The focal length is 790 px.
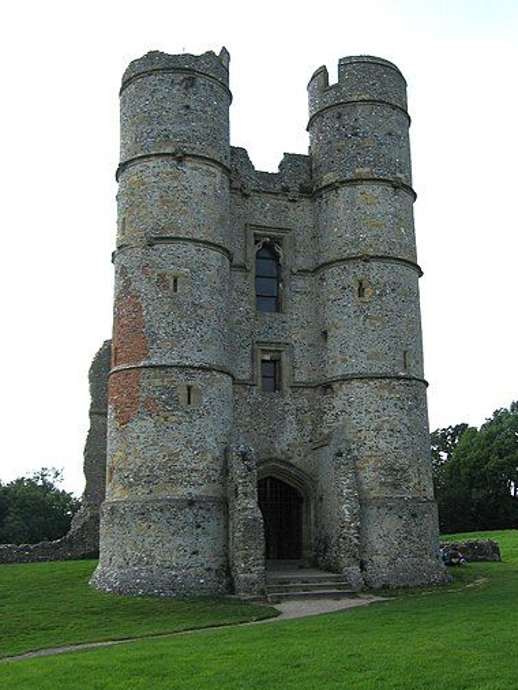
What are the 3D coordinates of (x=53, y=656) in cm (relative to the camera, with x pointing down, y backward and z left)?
(495, -1276, 326)

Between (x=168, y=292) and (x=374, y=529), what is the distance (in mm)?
8691

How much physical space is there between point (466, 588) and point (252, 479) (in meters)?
6.43

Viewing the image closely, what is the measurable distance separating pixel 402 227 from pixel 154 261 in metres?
8.06

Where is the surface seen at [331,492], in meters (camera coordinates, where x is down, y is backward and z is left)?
(4.18, -22.35, -2.07)

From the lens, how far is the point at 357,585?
20.8 meters

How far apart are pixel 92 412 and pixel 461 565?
569 inches

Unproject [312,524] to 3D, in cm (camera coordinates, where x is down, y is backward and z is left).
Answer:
(533, -2354, -160)

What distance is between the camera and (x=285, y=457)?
23715 millimetres

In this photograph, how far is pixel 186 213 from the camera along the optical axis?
22.4 metres

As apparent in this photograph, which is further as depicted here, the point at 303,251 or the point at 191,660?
the point at 303,251

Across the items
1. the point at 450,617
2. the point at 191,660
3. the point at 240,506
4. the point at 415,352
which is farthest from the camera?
the point at 415,352

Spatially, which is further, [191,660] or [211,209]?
[211,209]

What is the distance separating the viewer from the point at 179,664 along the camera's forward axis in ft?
36.4

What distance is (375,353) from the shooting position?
2328 cm

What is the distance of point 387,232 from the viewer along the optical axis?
79.7 feet

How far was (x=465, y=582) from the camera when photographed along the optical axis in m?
22.6

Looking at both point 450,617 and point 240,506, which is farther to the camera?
point 240,506

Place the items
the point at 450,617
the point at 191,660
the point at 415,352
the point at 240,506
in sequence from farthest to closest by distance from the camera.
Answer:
the point at 415,352
the point at 240,506
the point at 450,617
the point at 191,660

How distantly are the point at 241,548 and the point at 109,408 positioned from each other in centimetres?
556

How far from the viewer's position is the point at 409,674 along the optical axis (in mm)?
9956

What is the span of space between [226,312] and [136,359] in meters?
3.08

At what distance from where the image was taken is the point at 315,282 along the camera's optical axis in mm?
25074
